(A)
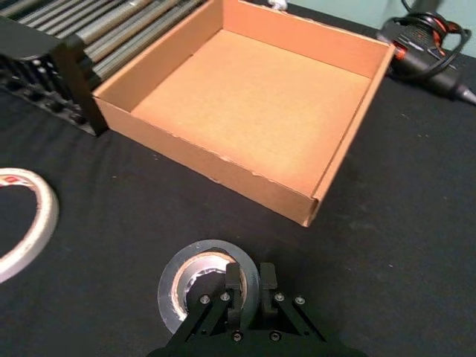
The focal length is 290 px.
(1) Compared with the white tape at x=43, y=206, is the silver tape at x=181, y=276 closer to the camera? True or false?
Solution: True.
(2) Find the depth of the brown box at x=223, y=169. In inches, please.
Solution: 8.6 inches.
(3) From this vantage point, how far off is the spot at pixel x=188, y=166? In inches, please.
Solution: 9.6 inches.
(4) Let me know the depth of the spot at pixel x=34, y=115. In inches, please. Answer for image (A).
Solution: 11.1 inches.
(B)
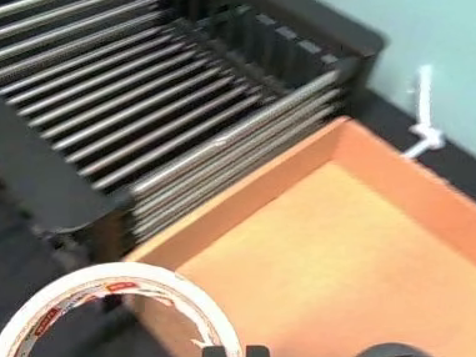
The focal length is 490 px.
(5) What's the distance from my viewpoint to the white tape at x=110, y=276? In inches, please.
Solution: 7.6 inches.
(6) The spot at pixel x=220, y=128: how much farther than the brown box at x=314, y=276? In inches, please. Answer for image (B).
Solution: 3.2 inches.
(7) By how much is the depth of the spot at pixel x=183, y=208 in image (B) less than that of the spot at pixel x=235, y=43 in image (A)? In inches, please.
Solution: 2.6 inches.
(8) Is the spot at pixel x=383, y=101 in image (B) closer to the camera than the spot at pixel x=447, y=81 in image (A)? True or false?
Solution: False.
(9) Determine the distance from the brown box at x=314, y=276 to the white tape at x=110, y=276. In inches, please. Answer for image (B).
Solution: 6.0 inches.
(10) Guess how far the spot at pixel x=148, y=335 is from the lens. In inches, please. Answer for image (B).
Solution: 10.6 inches.
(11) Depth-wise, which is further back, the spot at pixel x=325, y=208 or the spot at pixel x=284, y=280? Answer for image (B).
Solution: The spot at pixel x=325, y=208.
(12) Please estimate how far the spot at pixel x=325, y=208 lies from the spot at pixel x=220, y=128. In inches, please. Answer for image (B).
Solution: 4.1 inches.
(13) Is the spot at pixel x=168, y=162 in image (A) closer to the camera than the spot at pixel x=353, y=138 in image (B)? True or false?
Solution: True.
